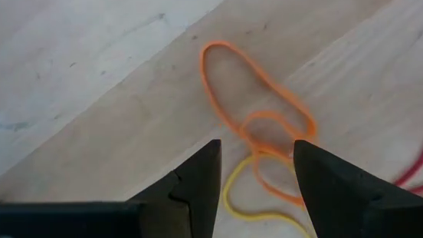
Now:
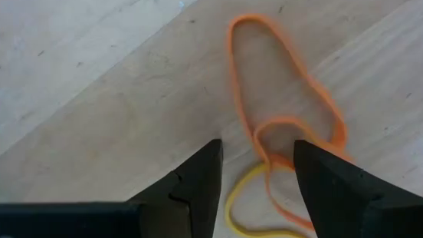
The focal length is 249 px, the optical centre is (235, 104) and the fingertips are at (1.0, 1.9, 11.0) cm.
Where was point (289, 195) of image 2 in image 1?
[278, 180]
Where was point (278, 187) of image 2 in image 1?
[268, 174]
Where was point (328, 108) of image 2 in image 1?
[299, 111]
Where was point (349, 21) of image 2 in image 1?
[320, 35]
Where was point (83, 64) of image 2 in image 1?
[106, 72]
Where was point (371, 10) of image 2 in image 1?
[336, 26]
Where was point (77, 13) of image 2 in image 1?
[102, 32]
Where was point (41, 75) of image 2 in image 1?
[71, 82]
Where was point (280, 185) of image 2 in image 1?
[270, 172]
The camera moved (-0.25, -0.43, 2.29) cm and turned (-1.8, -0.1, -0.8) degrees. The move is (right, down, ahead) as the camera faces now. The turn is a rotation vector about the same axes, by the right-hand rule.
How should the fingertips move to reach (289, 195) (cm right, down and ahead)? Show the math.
Match in image 1: (278, 180)
Lens distortion: small
With the camera's turn undone = (278, 180) rotated by (1.8, 0.1, 0.8) degrees = (277, 172)
Disparity in y = 172 - 195 = -23 px
Pixels from centre = 172 - 104 = 68 px
Depth = (focal length · move down - pixels from centre · move ahead) / disparity = (249 · (-0.43) - 68 · 2.29) / (-23) = (-107.07 - 155.72) / (-23) = -262.79 / (-23) = 11.4 cm
Right of the camera = (x - centre x) · depth / focal length = (289 - 235) · 11.4 / 249 = 2.5 cm
Down from the camera = (y - centre y) · depth / focal length = (195 - 104) · 11.4 / 249 = 4.2 cm
Offset = (right, down, depth) - fingertips = (2.5, 4.2, 11.4) - (1.0, 1.9, 11.0) = (1.5, 2.3, 0.4) cm
Between the fingers? no
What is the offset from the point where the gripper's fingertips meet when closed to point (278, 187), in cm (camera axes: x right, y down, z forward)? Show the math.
Match in image 1: (268, 174)
Lens distortion: small
With the camera's turn undone = (268, 174) rotated by (1.8, 0.1, 0.8) degrees = (267, 166)
Disparity in y = 166 - 187 = -21 px
Pixels from centre = 166 - 104 = 62 px
Depth = (focal length · move down - pixels from centre · move ahead) / disparity = (249 · (-0.43) - 62 · 2.29) / (-21) = (-107.07 - 141.98) / (-21) = -249.05 / (-21) = 11.9 cm
Right of the camera = (x - centre x) · depth / focal length = (278 - 235) · 11.9 / 249 = 2.1 cm
Down from the camera = (y - centre y) · depth / focal length = (187 - 104) · 11.9 / 249 = 4.0 cm
Offset = (right, down, depth) - fingertips = (2.1, 4.0, 11.9) - (1.0, 1.9, 11.0) = (1.1, 2.1, 0.9) cm
Between the fingers? no
